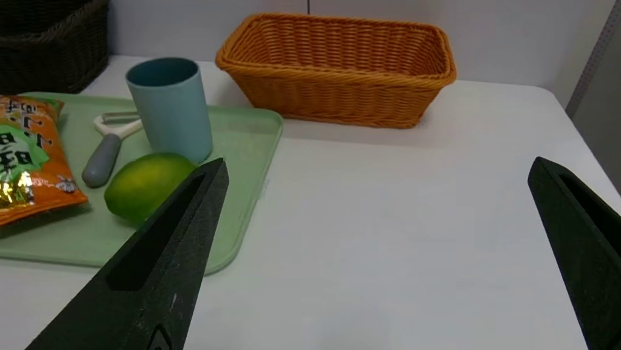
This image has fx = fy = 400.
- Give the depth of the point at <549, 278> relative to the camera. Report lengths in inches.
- 13.1in
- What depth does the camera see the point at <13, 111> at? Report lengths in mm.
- 434mm
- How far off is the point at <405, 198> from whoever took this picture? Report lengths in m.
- 0.416m
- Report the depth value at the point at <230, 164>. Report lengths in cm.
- 46.1cm
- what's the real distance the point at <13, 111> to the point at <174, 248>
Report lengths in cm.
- 45.4cm
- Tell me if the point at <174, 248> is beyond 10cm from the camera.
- no
